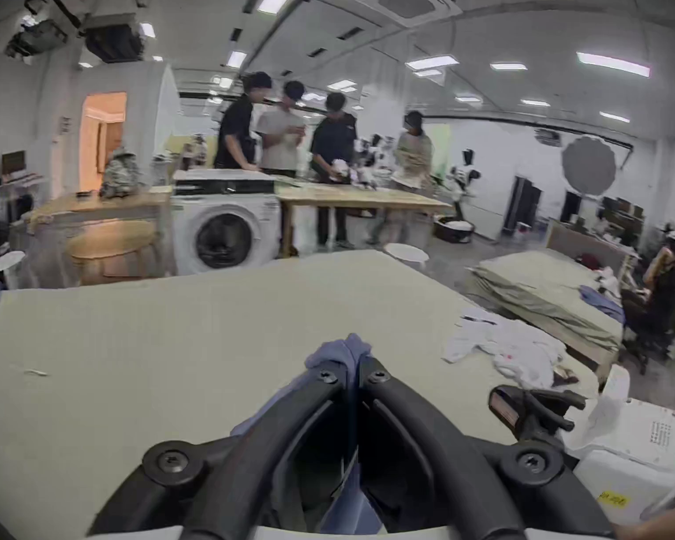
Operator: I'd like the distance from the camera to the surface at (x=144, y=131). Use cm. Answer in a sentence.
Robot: It's 387.3 cm away.
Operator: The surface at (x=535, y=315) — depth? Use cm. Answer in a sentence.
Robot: The camera is 122.9 cm from the surface at (x=535, y=315).
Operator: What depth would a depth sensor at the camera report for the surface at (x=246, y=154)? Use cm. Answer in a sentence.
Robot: It's about 172.2 cm away.
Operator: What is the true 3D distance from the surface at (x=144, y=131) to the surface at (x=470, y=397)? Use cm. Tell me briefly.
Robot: Around 655.3 cm.
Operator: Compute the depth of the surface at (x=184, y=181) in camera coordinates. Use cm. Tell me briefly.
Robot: Approximately 106.2 cm.
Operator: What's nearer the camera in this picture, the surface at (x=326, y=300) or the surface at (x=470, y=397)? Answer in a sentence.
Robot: The surface at (x=470, y=397) is closer to the camera.
